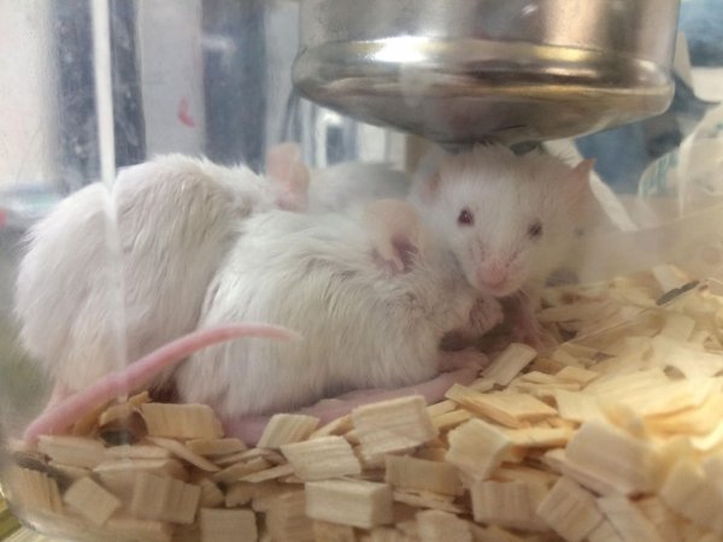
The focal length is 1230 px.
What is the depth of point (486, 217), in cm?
29.1
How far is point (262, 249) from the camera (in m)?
0.281
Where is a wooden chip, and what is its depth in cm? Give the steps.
Position in the image: (510, 408)
Opposite edges: (464, 404), (557, 412)
Apparent size = √((557 - 464)² + (412 - 404)²) = 93 px
Physical size ≈ 1.9 cm
Depth = focal length × physical size / apparent size = 1230 × 1.9 / 93 = 25.1 cm
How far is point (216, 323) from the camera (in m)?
0.271
